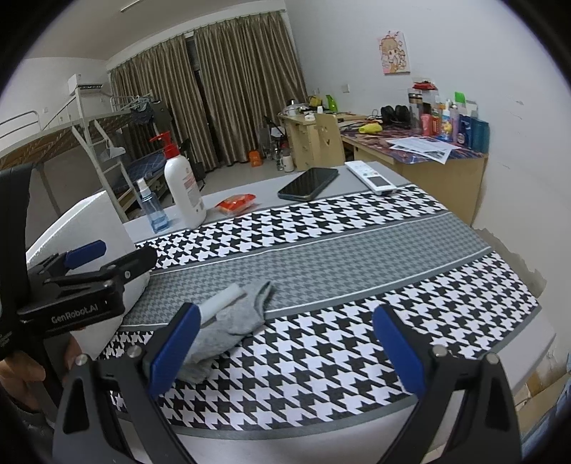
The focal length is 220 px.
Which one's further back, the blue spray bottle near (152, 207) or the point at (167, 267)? the blue spray bottle near (152, 207)
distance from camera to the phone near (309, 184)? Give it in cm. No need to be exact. 45 centimeters
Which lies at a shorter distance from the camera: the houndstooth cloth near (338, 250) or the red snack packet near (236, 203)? the houndstooth cloth
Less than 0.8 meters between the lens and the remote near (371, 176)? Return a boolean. true
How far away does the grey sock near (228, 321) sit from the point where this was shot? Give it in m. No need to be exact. 0.21 meters
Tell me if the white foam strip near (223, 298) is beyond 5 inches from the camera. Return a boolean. true
